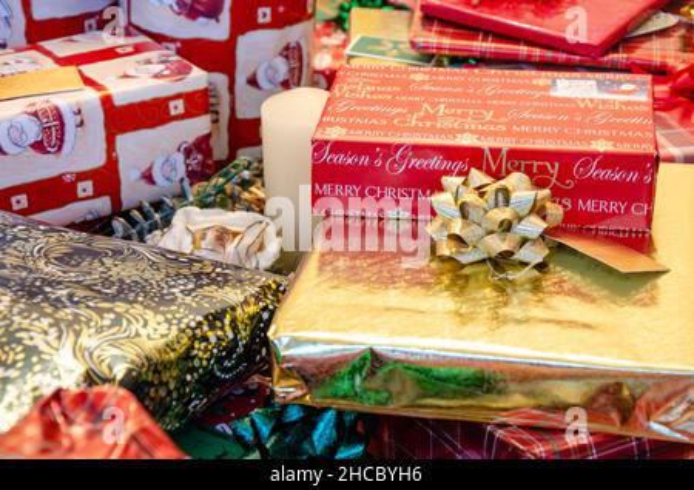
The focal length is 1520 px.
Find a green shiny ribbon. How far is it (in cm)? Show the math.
Position in the image: (282, 435)
Endpoints: (175, 441), (373, 430)
Size in the image = √((373 − 175)² + (441 − 430)²) = 198 px
True size ≈ 11.9 cm
Distance = focal length × true size ÷ size in the image = 1520 × 11.9 ÷ 198 = 91.4 cm
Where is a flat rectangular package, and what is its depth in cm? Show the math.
Position in the image: (491, 137)
Endpoints: (315, 134), (654, 144)
Size in the image = √((654 − 315)² + (144 − 134)²) = 339 px
True size ≈ 21.7 cm
Distance = focal length × true size ÷ size in the image = 1520 × 21.7 ÷ 339 = 97.3 cm
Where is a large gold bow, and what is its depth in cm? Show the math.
Position in the image: (492, 219)
Endpoints: (435, 218), (559, 224)
Size in the image = √((559 − 435)² + (224 − 218)²) = 124 px
True size ≈ 7.6 cm
Distance = focal length × true size ÷ size in the image = 1520 × 7.6 ÷ 124 = 93.2 cm
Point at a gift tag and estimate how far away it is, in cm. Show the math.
Position in the image: (608, 251)
Endpoints: (548, 231), (667, 271)
Size in the image = √((667 − 548)² + (271 − 231)²) = 126 px
True size ≈ 7.7 cm
Distance = focal length × true size ÷ size in the image = 1520 × 7.7 ÷ 126 = 92.9 cm
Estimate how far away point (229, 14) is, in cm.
115.3
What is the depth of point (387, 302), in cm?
90.6
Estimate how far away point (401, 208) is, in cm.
98.2
